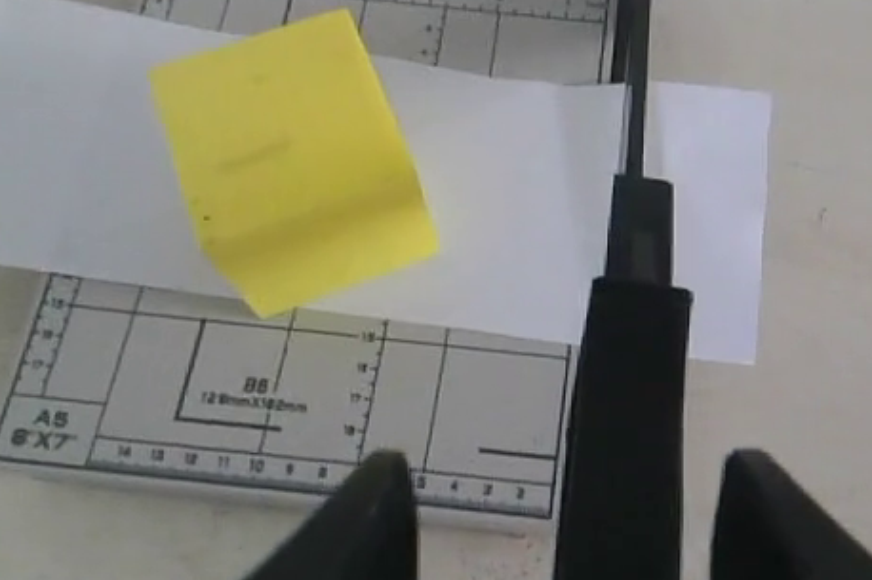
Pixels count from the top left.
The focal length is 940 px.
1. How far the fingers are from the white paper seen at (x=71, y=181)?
The fingertips are 10.6 inches from the white paper seen at (x=71, y=181).
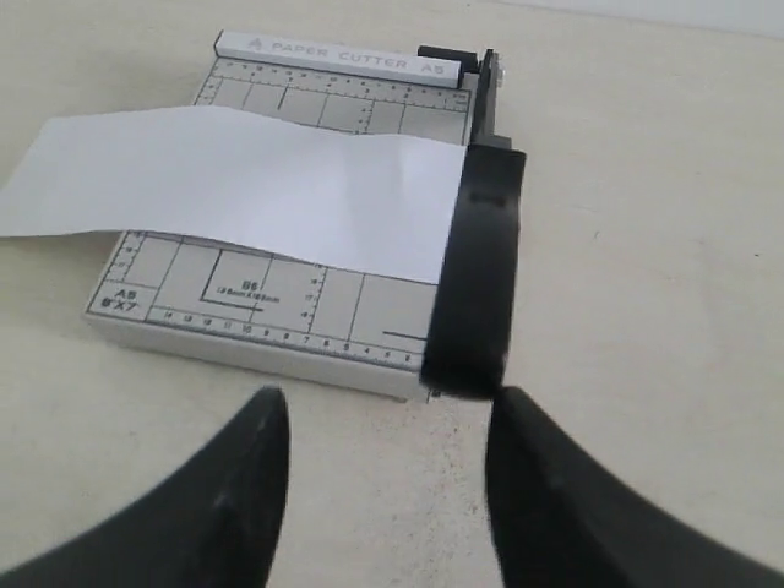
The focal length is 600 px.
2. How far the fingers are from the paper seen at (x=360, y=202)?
The fingertips are 9.1 inches from the paper seen at (x=360, y=202).
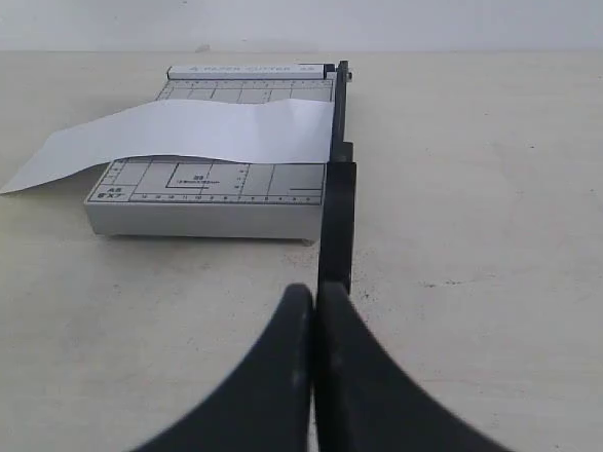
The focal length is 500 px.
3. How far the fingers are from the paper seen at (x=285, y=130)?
The fingertips are 13.0 inches from the paper seen at (x=285, y=130).
